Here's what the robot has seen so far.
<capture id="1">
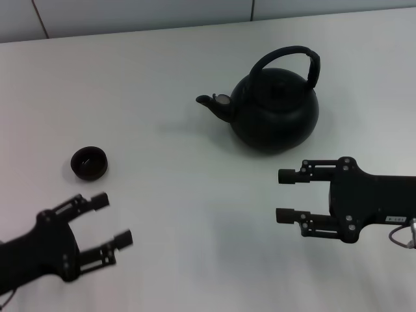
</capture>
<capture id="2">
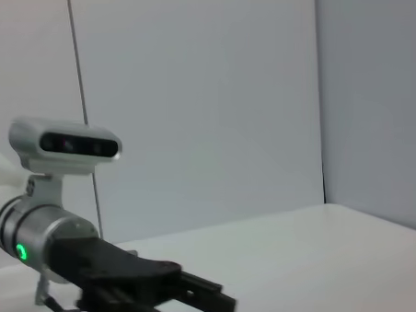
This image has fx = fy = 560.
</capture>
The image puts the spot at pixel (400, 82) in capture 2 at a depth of 79.3 cm.
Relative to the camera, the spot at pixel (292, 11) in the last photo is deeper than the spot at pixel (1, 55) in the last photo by 15.8 cm.
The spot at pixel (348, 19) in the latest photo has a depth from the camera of 86.7 cm.
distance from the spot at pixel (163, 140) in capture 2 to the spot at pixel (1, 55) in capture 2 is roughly 26.4 cm
